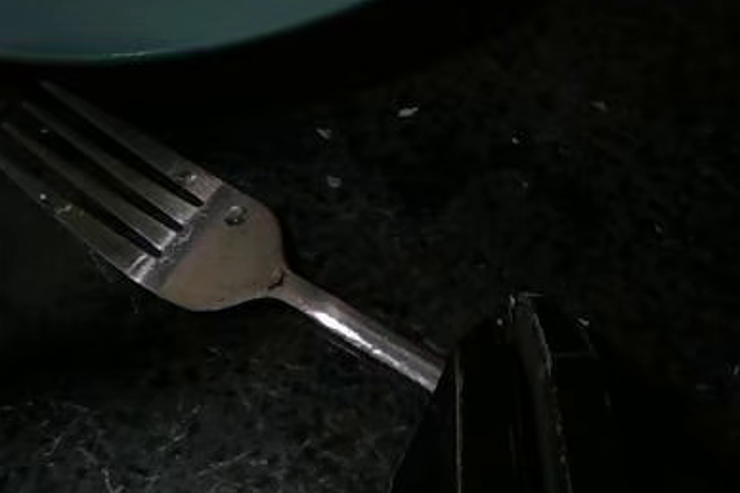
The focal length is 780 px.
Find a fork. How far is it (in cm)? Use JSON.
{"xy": [173, 226], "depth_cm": 13.3}
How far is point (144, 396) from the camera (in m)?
0.120
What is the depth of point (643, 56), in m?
0.143
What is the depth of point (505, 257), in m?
0.122
